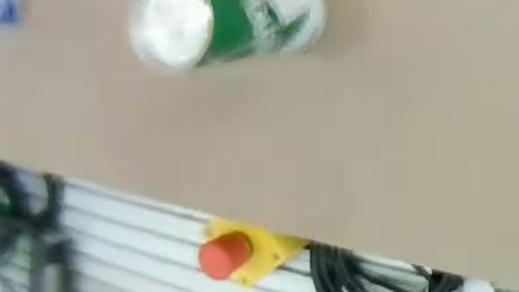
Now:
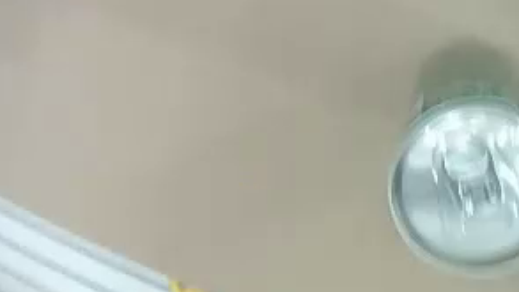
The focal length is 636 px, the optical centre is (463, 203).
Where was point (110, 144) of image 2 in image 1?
[118, 115]
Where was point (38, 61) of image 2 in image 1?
[72, 75]
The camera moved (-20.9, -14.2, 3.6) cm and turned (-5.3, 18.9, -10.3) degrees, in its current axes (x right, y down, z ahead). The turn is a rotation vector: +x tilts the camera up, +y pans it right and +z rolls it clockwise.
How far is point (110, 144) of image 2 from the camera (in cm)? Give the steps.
In image 1: (118, 115)
Lens distortion: too large to triangulate
Estimated depth ≈ 31.0 cm
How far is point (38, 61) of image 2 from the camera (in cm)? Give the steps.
In image 1: (72, 75)
Lens distortion: too large to triangulate
Estimated depth ≈ 29.0 cm
